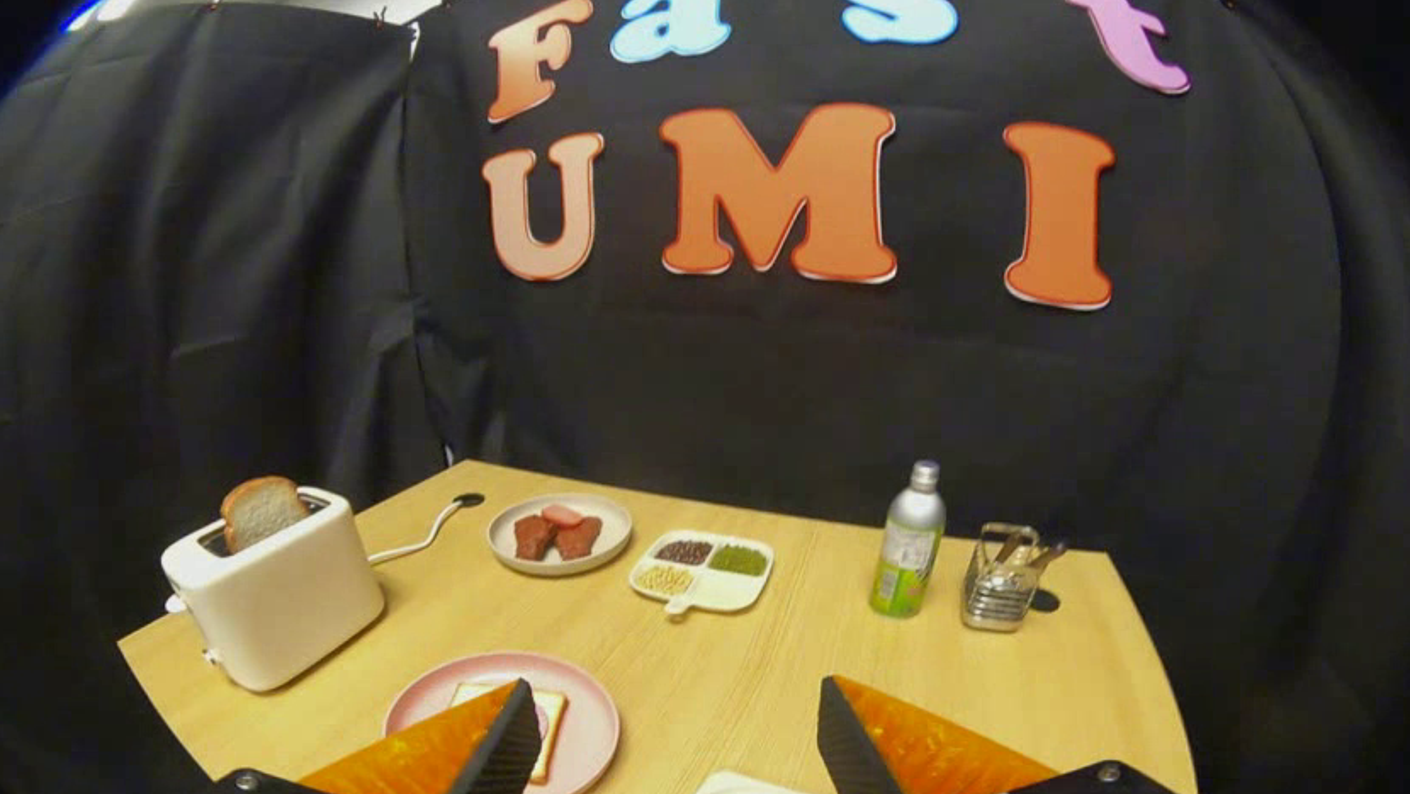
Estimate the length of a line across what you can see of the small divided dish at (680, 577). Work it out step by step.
Real span ≈ 16.6 cm
Opposite edges: (629, 573), (770, 573)
Apparent span = 770 - 629 = 141 px
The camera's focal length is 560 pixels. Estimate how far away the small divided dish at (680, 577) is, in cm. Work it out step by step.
Distance from the camera = focal length × real span / apparent span = 560 × 16.6 / 141 = 65.9 cm
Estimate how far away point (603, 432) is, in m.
1.046
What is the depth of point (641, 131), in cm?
76.1
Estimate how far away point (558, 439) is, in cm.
112.2
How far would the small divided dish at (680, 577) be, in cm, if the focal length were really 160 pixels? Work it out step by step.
Distance from the camera = focal length × real span / apparent span = 160 × 16.6 / 141 = 18.8 cm
